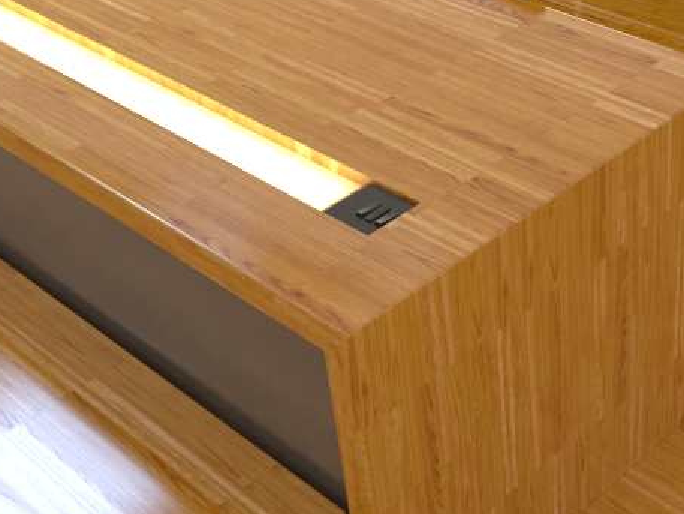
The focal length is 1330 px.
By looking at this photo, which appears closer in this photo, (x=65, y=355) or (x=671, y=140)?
(x=671, y=140)

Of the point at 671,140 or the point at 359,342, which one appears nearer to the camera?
the point at 359,342

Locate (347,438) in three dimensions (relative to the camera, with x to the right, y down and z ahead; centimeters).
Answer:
(1, 22, 159)

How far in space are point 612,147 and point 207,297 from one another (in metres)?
0.57

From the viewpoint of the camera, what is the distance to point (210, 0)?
2235 millimetres

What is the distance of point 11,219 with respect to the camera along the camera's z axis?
85.0 inches

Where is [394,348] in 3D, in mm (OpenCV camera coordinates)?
(61, 106, 1544)

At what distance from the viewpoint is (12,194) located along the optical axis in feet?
6.88

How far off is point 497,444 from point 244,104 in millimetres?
607

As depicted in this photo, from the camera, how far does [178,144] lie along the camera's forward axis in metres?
1.86

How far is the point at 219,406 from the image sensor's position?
188 cm

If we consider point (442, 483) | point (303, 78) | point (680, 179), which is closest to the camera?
point (442, 483)

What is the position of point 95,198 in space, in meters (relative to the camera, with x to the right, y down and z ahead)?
(-0.34, -0.08, 1.83)

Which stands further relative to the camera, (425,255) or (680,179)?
(680,179)

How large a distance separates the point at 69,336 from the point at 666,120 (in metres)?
0.95

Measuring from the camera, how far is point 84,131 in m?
1.92

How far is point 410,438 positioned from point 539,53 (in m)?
0.65

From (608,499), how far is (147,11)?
109 cm

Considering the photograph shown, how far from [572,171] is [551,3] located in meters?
1.86

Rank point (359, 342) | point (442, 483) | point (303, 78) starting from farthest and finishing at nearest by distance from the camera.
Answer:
point (303, 78), point (442, 483), point (359, 342)

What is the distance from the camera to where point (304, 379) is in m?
1.64

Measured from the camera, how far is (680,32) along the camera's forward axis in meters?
3.24

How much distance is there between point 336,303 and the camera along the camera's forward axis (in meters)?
1.53
